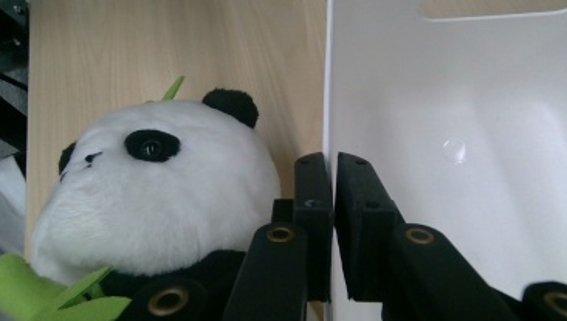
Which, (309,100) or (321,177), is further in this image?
(309,100)

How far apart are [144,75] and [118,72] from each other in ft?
0.086

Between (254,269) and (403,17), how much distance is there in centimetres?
17.7

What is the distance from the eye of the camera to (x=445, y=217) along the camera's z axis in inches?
8.90

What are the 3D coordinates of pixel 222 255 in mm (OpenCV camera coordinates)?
(-28, 44, 159)

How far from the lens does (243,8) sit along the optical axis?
30.9cm

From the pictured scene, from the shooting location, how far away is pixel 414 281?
0.193ft

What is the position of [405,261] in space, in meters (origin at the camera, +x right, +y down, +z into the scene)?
(0.023, 0.019, 0.063)

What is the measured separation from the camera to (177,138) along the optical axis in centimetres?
17.5

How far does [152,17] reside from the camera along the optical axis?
1.047 ft

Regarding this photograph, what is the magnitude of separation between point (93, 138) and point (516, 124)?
0.265 m

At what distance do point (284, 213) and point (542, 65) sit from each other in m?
0.214

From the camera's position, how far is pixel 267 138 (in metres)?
0.270

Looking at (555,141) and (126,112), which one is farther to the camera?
(555,141)

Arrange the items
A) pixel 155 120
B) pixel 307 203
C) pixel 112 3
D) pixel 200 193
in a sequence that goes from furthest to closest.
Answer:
pixel 112 3
pixel 155 120
pixel 200 193
pixel 307 203

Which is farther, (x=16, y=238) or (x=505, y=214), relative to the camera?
(x=16, y=238)

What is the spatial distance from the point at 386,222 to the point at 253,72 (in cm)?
23.7

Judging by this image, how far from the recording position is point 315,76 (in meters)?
0.279

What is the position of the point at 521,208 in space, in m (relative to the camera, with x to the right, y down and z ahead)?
(0.160, 0.032, 0.220)

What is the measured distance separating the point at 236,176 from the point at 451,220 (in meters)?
0.152

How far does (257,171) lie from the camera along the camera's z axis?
0.597ft

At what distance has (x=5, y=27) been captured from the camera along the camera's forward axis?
1121mm

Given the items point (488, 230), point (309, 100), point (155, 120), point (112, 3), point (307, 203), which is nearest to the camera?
point (307, 203)
